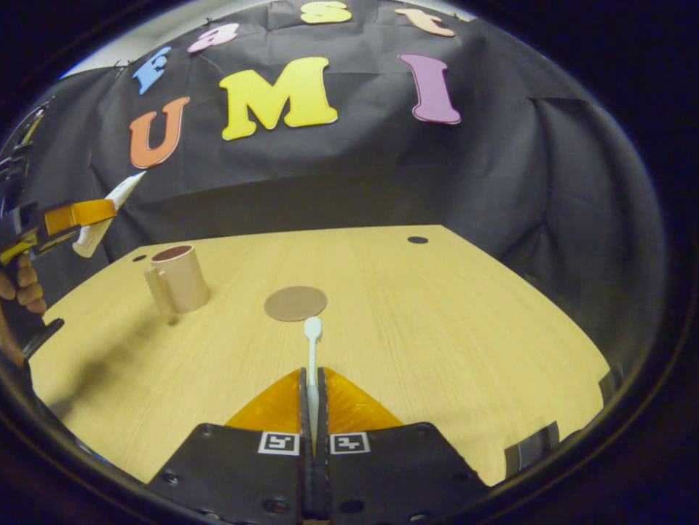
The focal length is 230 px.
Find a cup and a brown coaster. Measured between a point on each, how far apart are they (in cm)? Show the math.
Cup: pixel (178, 289), depth ~ 30.7 cm
Brown coaster: pixel (295, 303), depth ~ 33.3 cm
Difference in the image plane ~ 17.8 cm
Depth difference = 33.3 - 30.7 = 2.6 cm
Distance = sqrt(difference in the image plane**2 + depth difference**2) = sqrt(17.8**2 + 2.6**2) = 18.0 cm
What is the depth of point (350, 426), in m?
0.08
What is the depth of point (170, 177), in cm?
61.5
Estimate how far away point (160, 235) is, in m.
0.71
